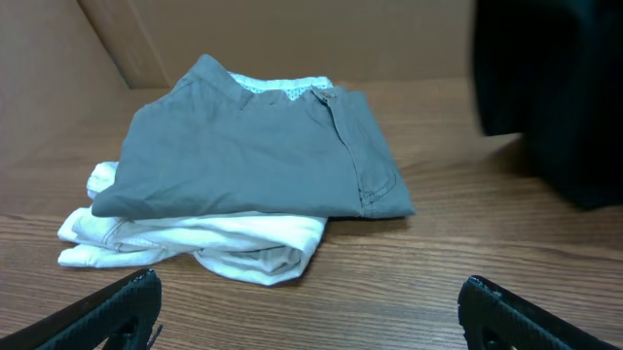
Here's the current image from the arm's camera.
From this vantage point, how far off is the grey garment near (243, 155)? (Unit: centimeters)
Depth: 31.6 centimeters.
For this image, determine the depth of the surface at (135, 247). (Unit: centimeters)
It's about 30.0 centimeters away.
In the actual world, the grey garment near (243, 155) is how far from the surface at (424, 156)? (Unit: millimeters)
Roughly 220 millimeters.
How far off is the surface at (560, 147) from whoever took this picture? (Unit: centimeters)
Roughly 27.0 centimeters from the viewpoint.
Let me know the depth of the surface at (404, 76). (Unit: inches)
The depth is 22.6 inches.
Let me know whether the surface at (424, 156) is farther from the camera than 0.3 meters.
Yes.
